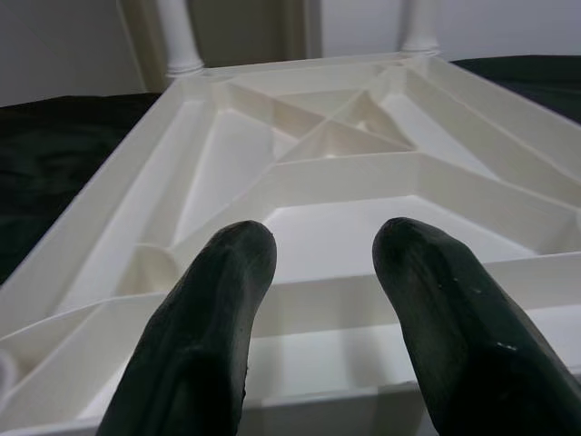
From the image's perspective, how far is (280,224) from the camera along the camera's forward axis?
0.745ft

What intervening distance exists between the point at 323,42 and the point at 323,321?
0.50m

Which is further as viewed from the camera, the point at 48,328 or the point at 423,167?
the point at 423,167

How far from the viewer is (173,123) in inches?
13.88

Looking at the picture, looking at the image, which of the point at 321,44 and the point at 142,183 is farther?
the point at 321,44

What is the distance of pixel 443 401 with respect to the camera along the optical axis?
66 mm

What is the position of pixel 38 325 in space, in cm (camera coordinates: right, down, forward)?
(-9.0, 3.9, 12.9)

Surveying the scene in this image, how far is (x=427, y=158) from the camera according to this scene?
0.737 ft

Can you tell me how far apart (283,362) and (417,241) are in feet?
0.29

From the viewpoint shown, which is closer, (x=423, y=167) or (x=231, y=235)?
(x=231, y=235)

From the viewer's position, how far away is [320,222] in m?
0.23

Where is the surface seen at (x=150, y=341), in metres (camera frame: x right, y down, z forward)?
(-0.023, 0.021, 0.060)

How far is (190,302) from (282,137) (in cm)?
28.1

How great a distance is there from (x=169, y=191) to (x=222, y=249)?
18.2 centimetres

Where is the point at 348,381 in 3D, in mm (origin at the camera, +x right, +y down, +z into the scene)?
(20, 61, 134)

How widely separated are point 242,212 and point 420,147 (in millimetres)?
170

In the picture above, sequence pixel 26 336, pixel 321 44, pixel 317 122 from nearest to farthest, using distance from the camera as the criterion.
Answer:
pixel 26 336 < pixel 317 122 < pixel 321 44

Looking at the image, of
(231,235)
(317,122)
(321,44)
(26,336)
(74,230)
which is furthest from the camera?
(321,44)

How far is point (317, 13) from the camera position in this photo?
542mm

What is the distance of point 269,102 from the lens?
352 millimetres

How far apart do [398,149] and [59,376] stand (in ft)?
0.72

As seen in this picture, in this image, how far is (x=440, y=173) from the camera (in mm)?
223

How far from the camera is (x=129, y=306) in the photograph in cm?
14.1
